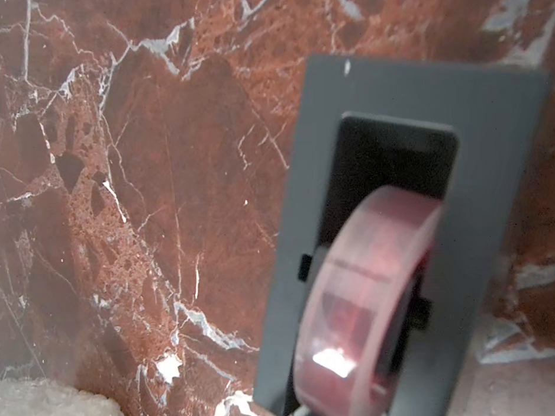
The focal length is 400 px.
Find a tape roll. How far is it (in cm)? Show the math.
Position in the image: (381, 246)
Edges: (308, 295), (398, 319)
Apparent size = √((398 − 308)² + (319 − 295)²) = 93 px
Physical size ≈ 1.6 cm
Depth = focal length × physical size / apparent size = 400 × 1.6 / 93 = 6.9 cm
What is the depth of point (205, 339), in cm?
19.3
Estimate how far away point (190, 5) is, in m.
0.171
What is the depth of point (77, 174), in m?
0.241
